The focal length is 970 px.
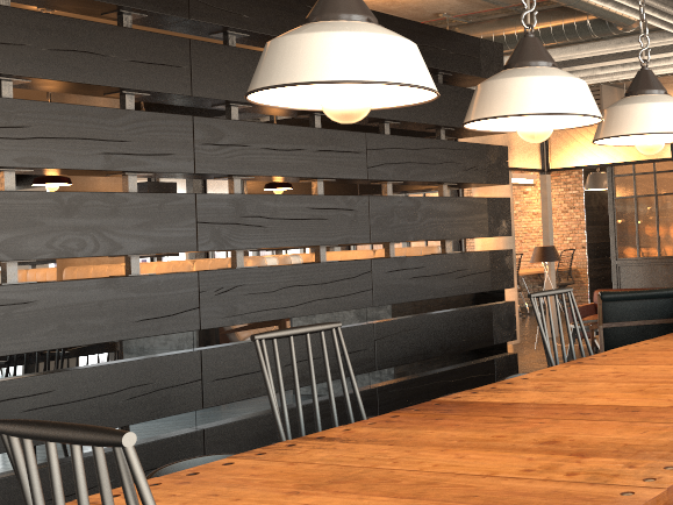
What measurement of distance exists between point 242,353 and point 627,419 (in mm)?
3257

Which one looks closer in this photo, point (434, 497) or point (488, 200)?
point (434, 497)

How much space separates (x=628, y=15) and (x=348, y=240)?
2.46 m

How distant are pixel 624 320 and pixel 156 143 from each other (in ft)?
14.4

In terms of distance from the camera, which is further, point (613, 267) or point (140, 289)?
point (613, 267)

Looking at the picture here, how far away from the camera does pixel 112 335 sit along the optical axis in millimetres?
4929

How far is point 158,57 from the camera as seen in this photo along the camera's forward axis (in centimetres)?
513

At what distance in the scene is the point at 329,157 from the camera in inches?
232

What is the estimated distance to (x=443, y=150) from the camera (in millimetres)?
6656

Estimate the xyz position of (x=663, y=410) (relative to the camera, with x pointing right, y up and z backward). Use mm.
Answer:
(835, -425, -2458)

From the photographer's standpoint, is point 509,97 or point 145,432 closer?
point 509,97

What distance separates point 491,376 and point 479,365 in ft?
0.53

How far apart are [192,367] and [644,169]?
28.5 ft

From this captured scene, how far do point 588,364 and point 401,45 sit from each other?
198 centimetres

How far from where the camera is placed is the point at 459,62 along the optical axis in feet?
22.4

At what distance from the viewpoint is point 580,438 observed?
224 centimetres

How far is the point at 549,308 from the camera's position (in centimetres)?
427

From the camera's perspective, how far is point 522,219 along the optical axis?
59.7 ft

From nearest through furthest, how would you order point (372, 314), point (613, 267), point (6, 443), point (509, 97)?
point (6, 443)
point (509, 97)
point (372, 314)
point (613, 267)

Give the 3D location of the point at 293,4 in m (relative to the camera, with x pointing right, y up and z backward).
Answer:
(-0.23, 1.40, -5.74)

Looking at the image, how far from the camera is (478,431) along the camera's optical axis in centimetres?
248

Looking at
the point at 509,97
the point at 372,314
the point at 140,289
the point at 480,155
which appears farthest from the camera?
the point at 480,155

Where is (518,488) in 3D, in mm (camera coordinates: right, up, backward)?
(341, -451, -1861)
